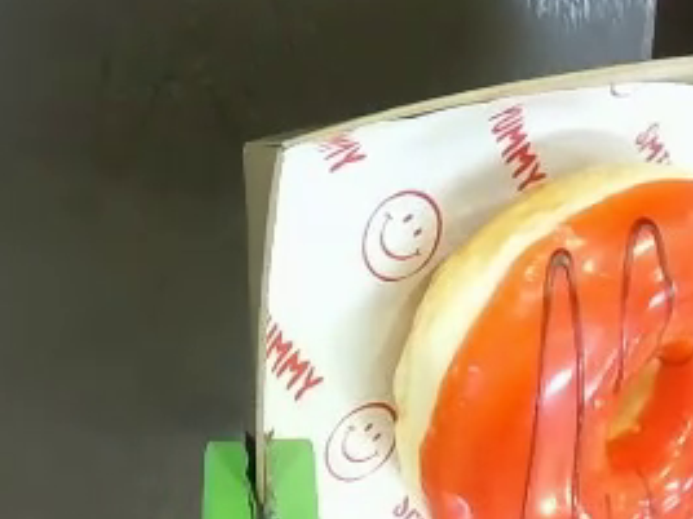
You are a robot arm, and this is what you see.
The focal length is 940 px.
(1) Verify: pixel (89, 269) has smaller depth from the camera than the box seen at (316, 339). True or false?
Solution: False
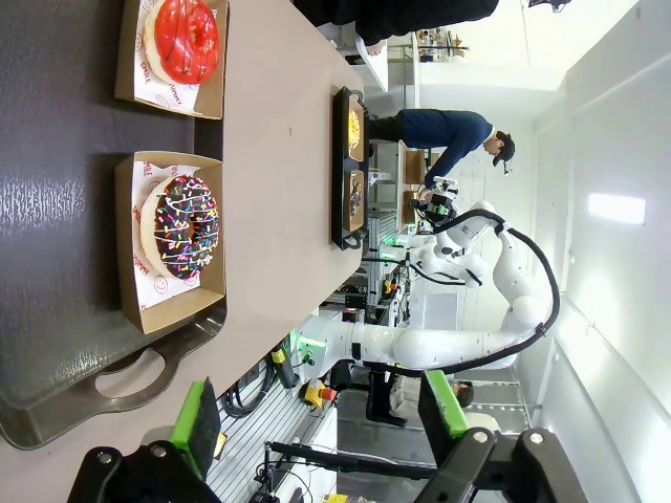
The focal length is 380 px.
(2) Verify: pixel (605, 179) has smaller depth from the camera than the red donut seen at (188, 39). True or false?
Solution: False
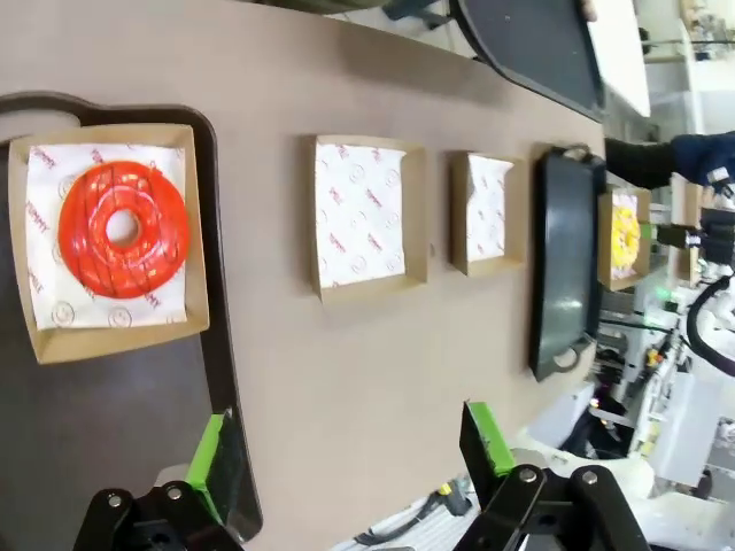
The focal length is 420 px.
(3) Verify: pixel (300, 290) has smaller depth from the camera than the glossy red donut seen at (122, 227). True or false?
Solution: False
